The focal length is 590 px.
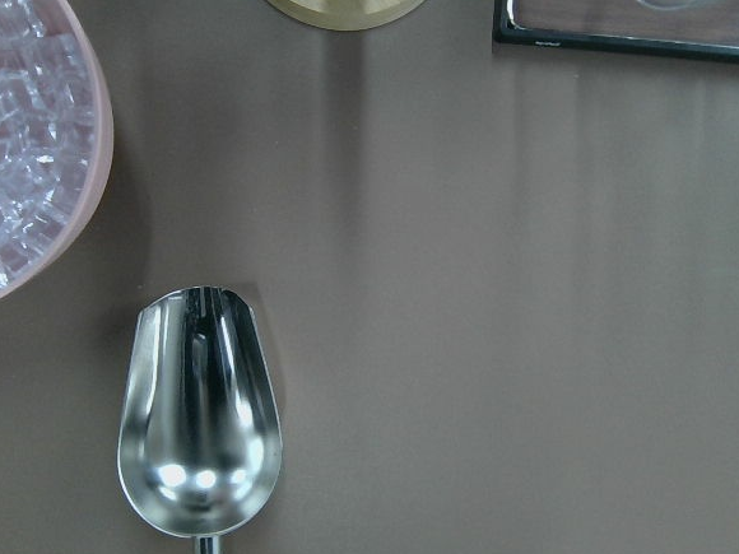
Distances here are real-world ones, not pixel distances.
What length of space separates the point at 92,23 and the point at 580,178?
1.062 ft

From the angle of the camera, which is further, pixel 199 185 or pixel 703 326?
pixel 703 326

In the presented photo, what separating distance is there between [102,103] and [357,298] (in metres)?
0.187

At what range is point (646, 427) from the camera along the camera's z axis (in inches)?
16.03

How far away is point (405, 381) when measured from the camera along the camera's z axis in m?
0.393

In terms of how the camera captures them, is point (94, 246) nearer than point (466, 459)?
Yes

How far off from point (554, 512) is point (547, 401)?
0.260 ft

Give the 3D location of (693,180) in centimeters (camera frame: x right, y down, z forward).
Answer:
(21.6, -6.4, 39.5)

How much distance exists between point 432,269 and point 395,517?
0.171 metres

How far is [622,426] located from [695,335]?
0.079m

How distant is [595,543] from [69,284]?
39.5 cm

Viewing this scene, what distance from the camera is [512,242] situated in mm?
390

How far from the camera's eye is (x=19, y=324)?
1.220ft

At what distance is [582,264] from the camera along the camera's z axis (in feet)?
1.294

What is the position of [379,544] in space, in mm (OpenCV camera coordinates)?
(7, 183, 401)

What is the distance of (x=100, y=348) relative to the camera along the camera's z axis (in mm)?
376

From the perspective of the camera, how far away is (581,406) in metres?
0.403

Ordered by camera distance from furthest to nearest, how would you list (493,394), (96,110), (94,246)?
(493,394)
(94,246)
(96,110)

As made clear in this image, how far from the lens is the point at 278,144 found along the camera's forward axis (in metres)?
0.375

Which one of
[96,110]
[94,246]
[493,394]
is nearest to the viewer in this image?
[96,110]

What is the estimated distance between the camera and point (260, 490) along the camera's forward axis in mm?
354

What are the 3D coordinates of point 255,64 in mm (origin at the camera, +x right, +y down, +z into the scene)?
(-72, -134, 370)

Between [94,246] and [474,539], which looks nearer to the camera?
[94,246]
